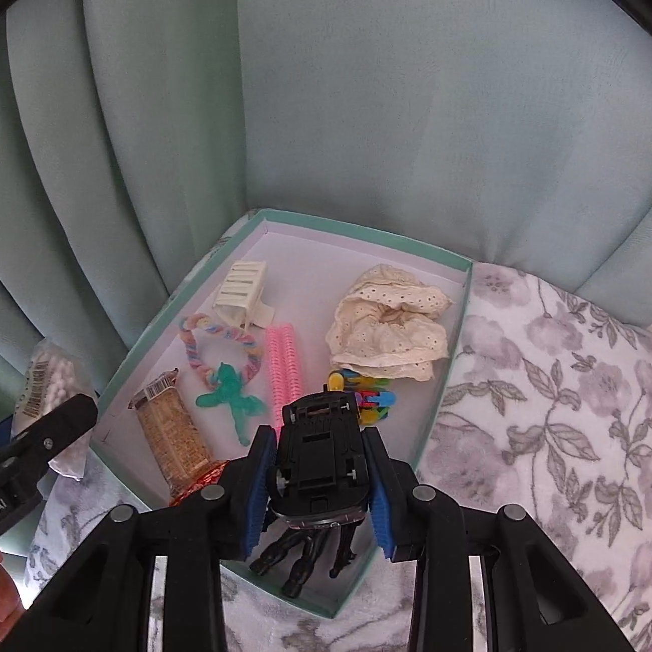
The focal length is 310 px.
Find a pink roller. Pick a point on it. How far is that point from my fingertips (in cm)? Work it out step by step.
Where the fingertips would meet: at (316, 438), depth ≈ 12.9 cm
Pink roller: at (281, 365), depth ≈ 21.6 cm
Ahead = object depth - fingertip depth = 21.6 - 12.9 = 8.7 cm
Right of the fingertips ≈ -2.4 cm
Down from the fingertips ≈ -2.8 cm
Distance = √(ahead² + right² + down²) = √(8.7² + (-2.4)² + (-2.8)²) = 9.4 cm
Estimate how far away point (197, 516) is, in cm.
6.6
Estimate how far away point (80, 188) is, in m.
0.15
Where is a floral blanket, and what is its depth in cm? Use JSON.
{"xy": [558, 427], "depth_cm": 18.6}
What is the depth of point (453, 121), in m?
0.18
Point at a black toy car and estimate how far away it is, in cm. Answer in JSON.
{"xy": [320, 451], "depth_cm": 10.2}
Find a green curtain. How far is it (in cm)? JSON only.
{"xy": [359, 125], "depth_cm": 21.3}
